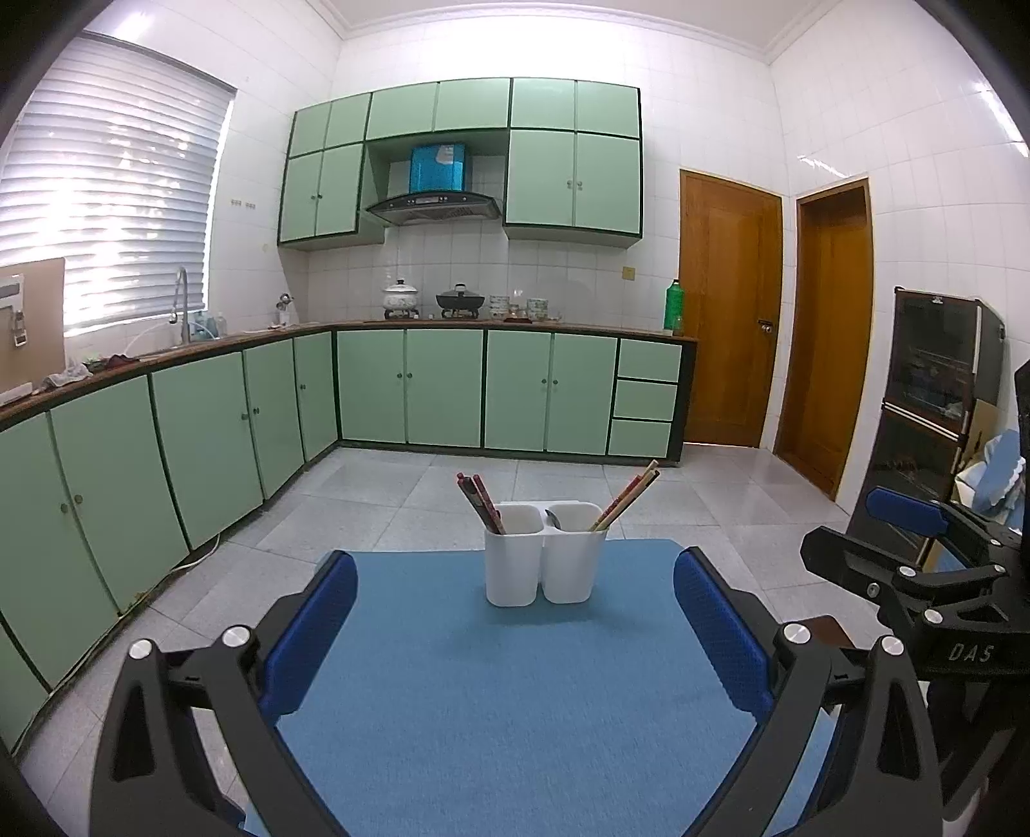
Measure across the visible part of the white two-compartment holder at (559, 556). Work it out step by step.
Actual span ≈ 13.9 cm
Edge pixels: (484, 554), (600, 552)
Apparent span = √((600 − 484)² + (554 − 552)²) = 116 px
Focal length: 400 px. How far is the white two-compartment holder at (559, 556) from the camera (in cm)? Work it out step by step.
Depth = focal length × actual span / apparent span = 400 × 13.9 / 116 = 47.9 cm
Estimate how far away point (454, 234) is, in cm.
235.9
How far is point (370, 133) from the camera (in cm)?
175.6
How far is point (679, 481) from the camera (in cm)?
207.1
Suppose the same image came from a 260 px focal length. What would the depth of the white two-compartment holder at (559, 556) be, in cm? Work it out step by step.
Depth = focal length × actual span / apparent span = 260 × 13.9 / 116 = 31.2 cm
